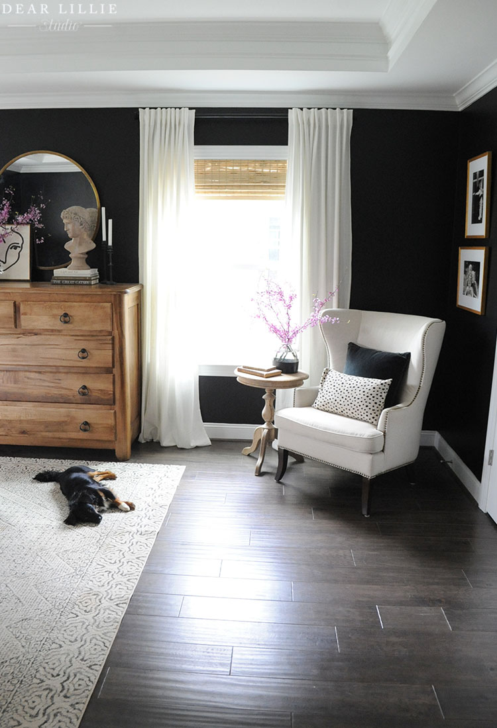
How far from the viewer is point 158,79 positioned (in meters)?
3.79

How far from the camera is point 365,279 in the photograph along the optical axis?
14.4ft

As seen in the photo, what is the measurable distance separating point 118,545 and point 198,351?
1804 millimetres

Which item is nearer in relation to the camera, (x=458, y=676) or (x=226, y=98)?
(x=458, y=676)

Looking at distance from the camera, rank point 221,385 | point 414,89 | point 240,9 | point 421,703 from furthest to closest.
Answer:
point 221,385, point 414,89, point 240,9, point 421,703

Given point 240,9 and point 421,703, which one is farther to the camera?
point 240,9

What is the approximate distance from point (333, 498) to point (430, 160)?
240 centimetres

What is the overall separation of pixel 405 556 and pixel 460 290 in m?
1.91

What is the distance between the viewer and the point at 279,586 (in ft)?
8.83

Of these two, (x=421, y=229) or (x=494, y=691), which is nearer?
(x=494, y=691)

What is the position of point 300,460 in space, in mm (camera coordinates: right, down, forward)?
(356, 665, 4211)

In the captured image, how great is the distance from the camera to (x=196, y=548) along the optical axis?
9.88 feet

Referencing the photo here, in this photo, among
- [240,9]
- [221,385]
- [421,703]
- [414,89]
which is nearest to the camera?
[421,703]

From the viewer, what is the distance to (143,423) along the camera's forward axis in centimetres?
451

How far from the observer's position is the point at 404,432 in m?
3.56

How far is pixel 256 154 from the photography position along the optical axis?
427 centimetres

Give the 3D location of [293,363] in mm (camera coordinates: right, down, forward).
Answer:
(297, -2, 4090)

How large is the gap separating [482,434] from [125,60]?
3034 millimetres

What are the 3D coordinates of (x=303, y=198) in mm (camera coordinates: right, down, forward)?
(373, -1132, 4195)

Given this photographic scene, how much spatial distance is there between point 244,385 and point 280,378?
0.70 m

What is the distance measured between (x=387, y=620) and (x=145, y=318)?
271cm

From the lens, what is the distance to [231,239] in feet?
14.7

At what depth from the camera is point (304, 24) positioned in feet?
11.3
